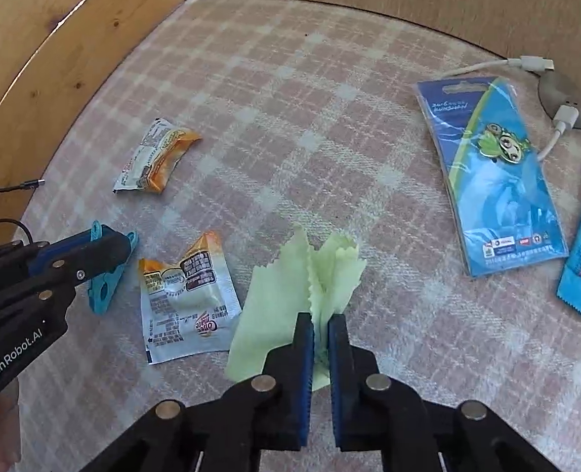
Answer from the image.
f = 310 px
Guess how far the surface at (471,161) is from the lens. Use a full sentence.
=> The picture puts the surface at (471,161) at a depth of 129 mm.
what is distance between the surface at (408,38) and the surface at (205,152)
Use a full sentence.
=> A straight line from the surface at (408,38) to the surface at (205,152) would be 158 mm long.
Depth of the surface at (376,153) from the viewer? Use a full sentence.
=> The camera is separated from the surface at (376,153) by 153 mm.
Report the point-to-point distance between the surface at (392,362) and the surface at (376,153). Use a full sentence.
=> The estimated distance from the surface at (376,153) to the surface at (392,362) is 103 mm.
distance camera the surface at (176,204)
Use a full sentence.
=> The camera is separated from the surface at (176,204) by 177 mm.
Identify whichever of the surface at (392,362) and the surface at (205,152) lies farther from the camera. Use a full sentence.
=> Comparing the surface at (205,152) and the surface at (392,362), the more distant object is the surface at (205,152).
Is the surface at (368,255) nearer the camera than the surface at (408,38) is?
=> yes
